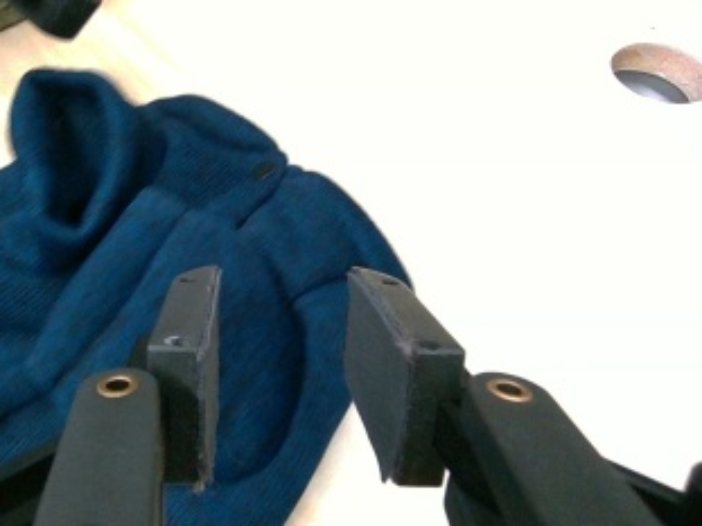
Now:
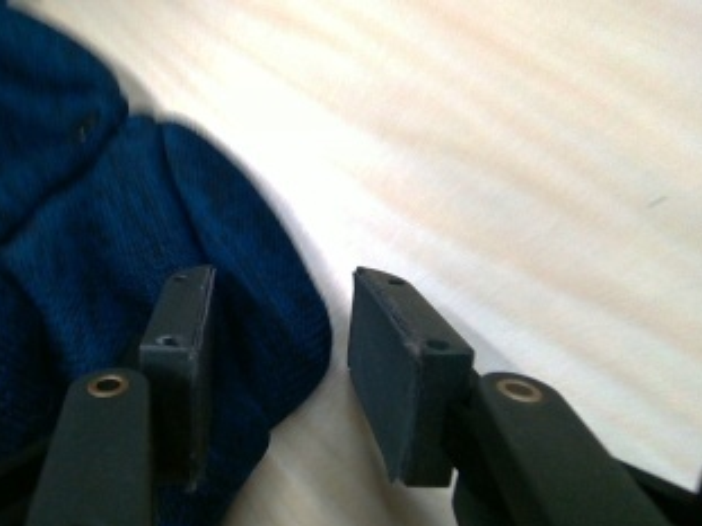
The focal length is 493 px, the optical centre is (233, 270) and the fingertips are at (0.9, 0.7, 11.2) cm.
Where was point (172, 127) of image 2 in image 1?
[309, 172]
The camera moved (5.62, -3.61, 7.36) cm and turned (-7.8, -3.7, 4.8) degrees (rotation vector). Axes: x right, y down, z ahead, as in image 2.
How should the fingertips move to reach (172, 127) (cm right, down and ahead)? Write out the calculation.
In image 1: (309, 172)
Lens distortion: small
Without the rotation = (309, 172) rotated by (7.8, 3.7, -4.8) degrees = (334, 90)
Parallax in x = 334 − 172 = 162 px
Pixels from centre = 334 − 233 = 101 px
Depth = (focal length × move right − pixels from centre × move ahead) / parallax = (493 × 5.62 − 101 × 7.36) / 162 = (2770.66 − 743.36) / 162 = 2027.3 / 162 = 12.5 cm
Right of the camera = (x − centre x) × depth / focal length = (172 − 233) × 12.5 / 493 = -1.5 cm
Down from the camera = (y − centre y) × depth / focal length = (127 − 270) × 12.5 / 493 = -3.6 cm
Offset = (right, down, depth) − fingertips = (-1.5, -3.6, 12.5) − (0.9, 0.7, 11.2) = (-2.4, -4.3, 1.3) cm
Is that point where the fingertips would close? no
